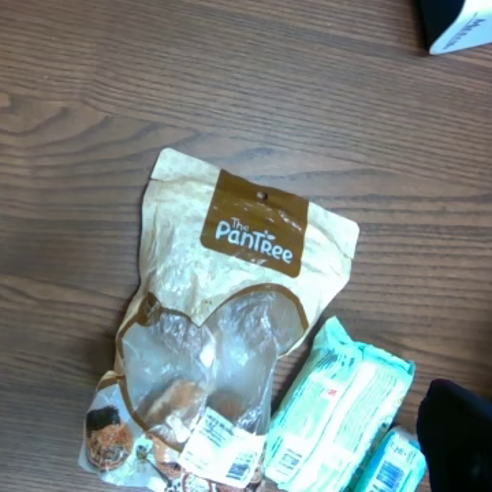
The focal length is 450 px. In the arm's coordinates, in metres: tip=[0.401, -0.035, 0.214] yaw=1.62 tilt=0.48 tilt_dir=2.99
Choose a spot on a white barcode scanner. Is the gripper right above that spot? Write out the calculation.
White barcode scanner: at (463, 22)
Going straight down, the gripper lands at: (152, 302)
Error right in the picture ≈ 0.199 m
Error up in the picture ≈ 0.185 m
Picture right, in the arm's axes = (cos(yaw), sin(yaw)) = (cos(1.62), sin(1.62)) = (-0.049, 0.999)
Picture up, in the arm's axes = (-sin(yaw), cos(yaw)) = (-0.999, -0.049)
Move = error right × picture right + error up × picture up = 0.199 × (-0.049, 0.999) + 0.185 × (-0.999, -0.049) = (-0.195, 0.190) m
New position = tip + move = (0.401, -0.035) + (-0.195, 0.190) = (0.206, 0.155) m
Distance to move = √((-0.195)² + 0.190²) = 0.272 m
Lined up (within 0.02 m)? 0.272 ≥ 0.02, so no
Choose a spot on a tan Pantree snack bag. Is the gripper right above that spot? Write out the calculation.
Tan Pantree snack bag: at (248, 250)
Going straight down, the gripper lands at: (152, 302)
Error right in the picture ≈ 0.061 m
Error up in the picture ≈ 0.034 m
Picture right, in the arm's axes = (cos(yaw), sin(yaw)) = (cos(1.62), sin(1.62)) = (-0.049, 0.999)
Picture up, in the arm's axes = (-sin(yaw), cos(yaw)) = (-0.999, -0.049)
Move = error right × picture right + error up × picture up = 0.061 × (-0.049, 0.999) + 0.034 × (-0.999, -0.049) = (-0.037, 0.059) m
New position = tip + move = (0.401, -0.035) + (-0.037, 0.059) = (0.364, 0.024) m
Distance to move = √((-0.037)² + 0.059²) = 0.070 m
Lined up (within 0.02 m)? 0.070 ≥ 0.02, so no
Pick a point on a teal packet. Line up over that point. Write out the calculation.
Teal packet: at (351, 384)
Going straight down, the gripper lands at: (152, 302)
Error right in the picture ≈ 0.136 m
Error up in the picture ≈ -0.056 m
Picture right, in the arm's axes = (cos(yaw), sin(yaw)) = (cos(1.62), sin(1.62)) = (-0.049, 0.999)
Picture up, in the arm's axes = (-sin(yaw), cos(yaw)) = (-0.999, -0.049)
Move = error right × picture right + error up × picture up = 0.136 × (-0.049, 0.999) + (-0.056) × (-0.999, -0.049) = (0.049, 0.139) m
New position = tip + move = (0.401, -0.035) + (0.049, 0.139) = (0.450, 0.104) m
Distance to move = √(0.049² + 0.139²) = 0.147 m
Lined up before the move (within 0.02 m)? 0.147 ≥ 0.02, so no
